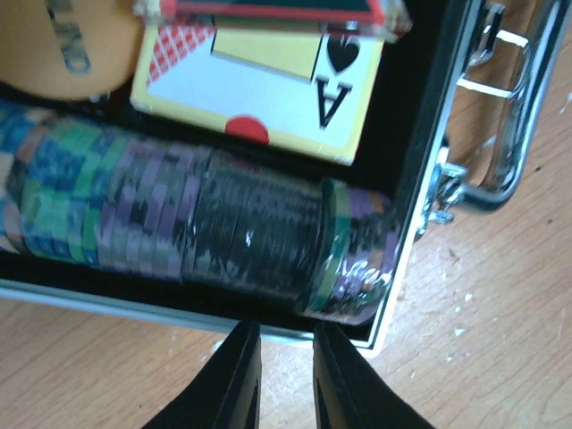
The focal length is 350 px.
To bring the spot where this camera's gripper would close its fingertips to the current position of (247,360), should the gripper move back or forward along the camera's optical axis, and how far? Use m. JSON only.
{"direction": "back", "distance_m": 0.024}

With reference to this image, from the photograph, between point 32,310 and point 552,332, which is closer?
point 32,310

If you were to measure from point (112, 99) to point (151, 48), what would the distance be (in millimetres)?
19

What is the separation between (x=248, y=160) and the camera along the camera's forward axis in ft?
0.334

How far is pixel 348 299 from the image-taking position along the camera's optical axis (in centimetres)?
9.2

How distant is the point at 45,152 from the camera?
0.081 metres

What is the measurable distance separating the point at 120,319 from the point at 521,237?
0.165 m

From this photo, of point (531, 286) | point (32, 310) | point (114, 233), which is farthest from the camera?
point (531, 286)

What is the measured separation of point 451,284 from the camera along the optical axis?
145mm

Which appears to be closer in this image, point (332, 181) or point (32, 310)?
point (332, 181)

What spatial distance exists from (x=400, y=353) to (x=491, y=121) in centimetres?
10.0

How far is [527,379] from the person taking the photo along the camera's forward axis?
0.155 meters

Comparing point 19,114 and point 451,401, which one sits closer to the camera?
point 19,114

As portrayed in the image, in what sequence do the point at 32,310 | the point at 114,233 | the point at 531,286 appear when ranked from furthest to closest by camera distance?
1. the point at 531,286
2. the point at 32,310
3. the point at 114,233

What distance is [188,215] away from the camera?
0.281ft

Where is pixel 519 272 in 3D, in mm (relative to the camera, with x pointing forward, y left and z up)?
(148, -101, -24)

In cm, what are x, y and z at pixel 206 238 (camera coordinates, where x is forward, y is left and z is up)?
(8.8, 1.9, -0.6)

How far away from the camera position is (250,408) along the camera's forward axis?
81 mm

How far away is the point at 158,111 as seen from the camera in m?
0.096

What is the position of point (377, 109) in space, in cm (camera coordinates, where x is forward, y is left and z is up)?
(10.6, -2.9, 3.2)

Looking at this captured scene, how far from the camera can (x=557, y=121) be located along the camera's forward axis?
0.461 feet

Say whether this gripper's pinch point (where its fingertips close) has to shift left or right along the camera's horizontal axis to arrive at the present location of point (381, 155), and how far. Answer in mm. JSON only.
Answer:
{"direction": "right", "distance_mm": 28}

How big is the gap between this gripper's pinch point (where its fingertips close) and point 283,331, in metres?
0.007

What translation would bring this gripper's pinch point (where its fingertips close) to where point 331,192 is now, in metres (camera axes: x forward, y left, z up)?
(0.001, -0.012, 0.041)

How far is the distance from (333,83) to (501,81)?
7.9 cm

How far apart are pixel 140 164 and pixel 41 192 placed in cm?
2.3

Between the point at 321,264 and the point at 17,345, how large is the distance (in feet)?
0.392
